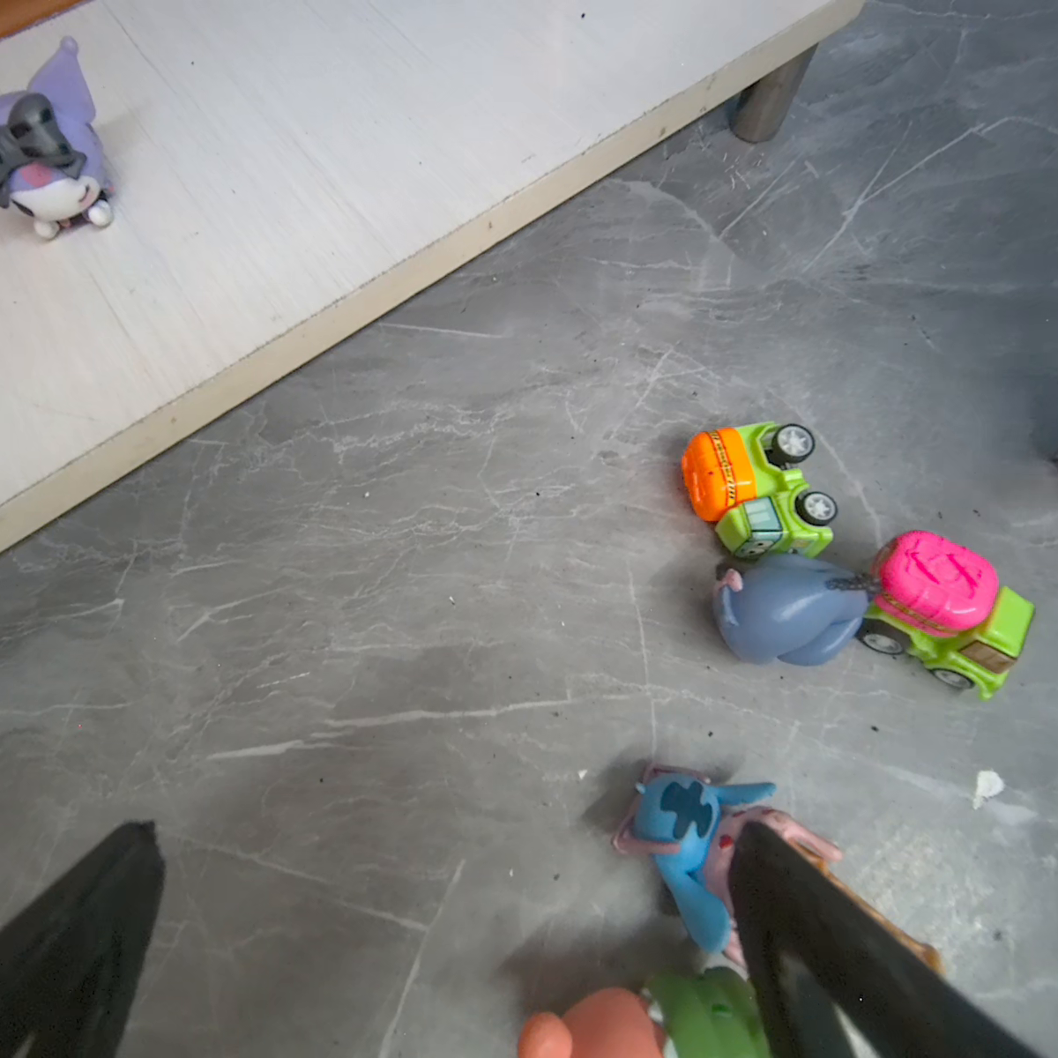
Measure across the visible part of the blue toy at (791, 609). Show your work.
True size ~ 4.6 cm
Opposite edges: (713, 606), (865, 612)
Apparent size = sqrt((865 - 713)**2 + (612 - 606)**2) = 152 px
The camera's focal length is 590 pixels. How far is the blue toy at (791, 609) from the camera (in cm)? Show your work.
Distance from the camera = focal length * true size / apparent size = 590 * 4.6 / 152 = 17.9 cm
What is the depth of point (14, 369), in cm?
18.4
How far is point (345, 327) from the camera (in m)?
0.198
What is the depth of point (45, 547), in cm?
23.2
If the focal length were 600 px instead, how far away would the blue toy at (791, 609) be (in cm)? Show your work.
Distance from the camera = focal length * true size / apparent size = 600 * 4.6 / 152 = 18.2 cm
